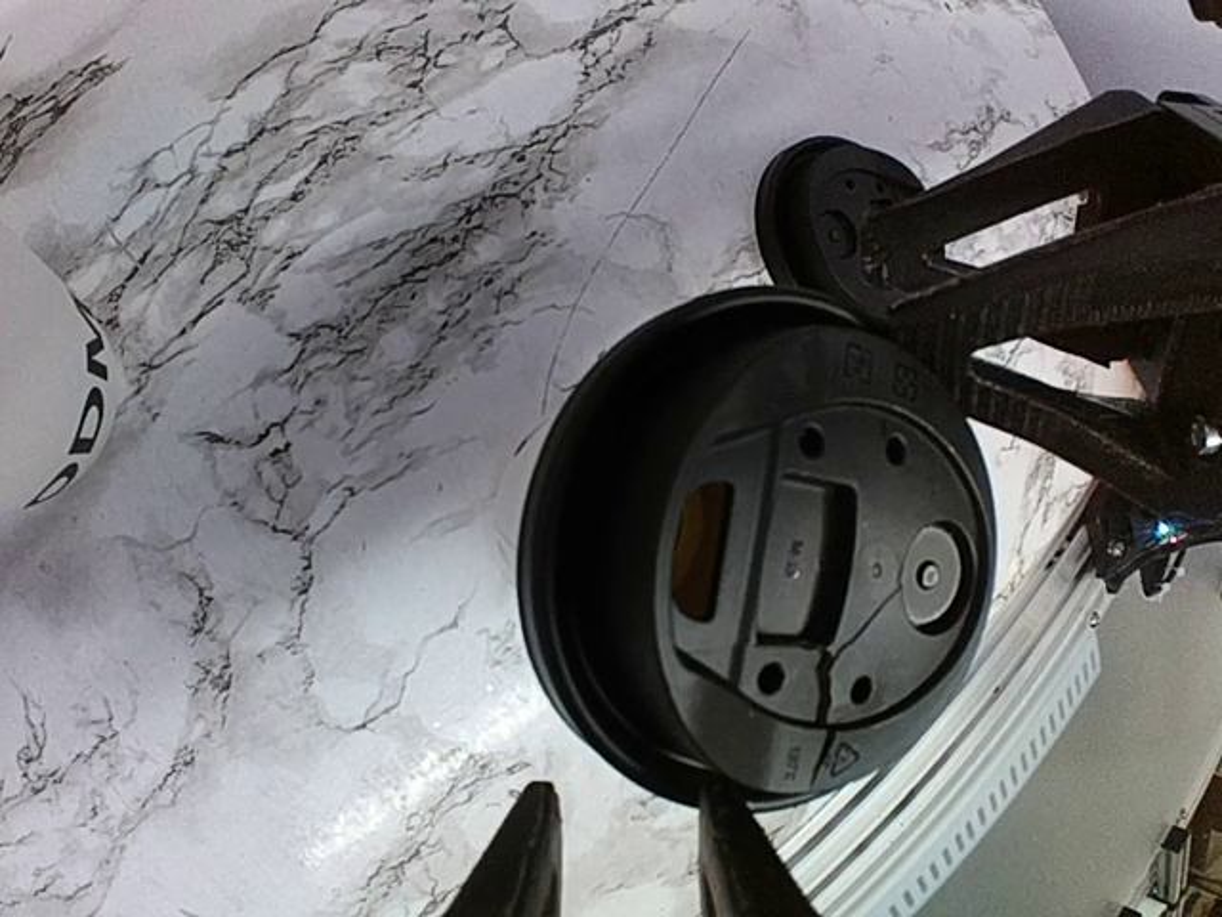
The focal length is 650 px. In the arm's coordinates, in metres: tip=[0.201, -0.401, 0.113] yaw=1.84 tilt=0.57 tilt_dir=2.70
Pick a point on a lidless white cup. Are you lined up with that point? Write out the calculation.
Lidless white cup: at (62, 381)
Where the gripper would land: (497, 644)
Gap right in the image ~ -0.111 m
Gap up in the image ~ 0.076 m
Image right, in the arm's axes = (cos(yaw), sin(yaw)) = (cos(1.84), sin(1.84)) = (-0.266, 0.964)
Image up, in the arm's axes = (-sin(yaw), cos(yaw)) = (-0.964, -0.266)
Move = gap right * image right + gap up * image up = -0.111 * (-0.266, 0.964) + 0.076 * (-0.964, -0.266) = (-0.044, -0.127) m
Target = tip + move = (0.201, -0.401) + (-0.044, -0.127) = (0.157, -0.528) m
Distance to move = sqrt((-0.044)**2 + (-0.127)**2) = 0.134 m
Lined up (within 0.02 m)? 0.134 >= 0.02, so no
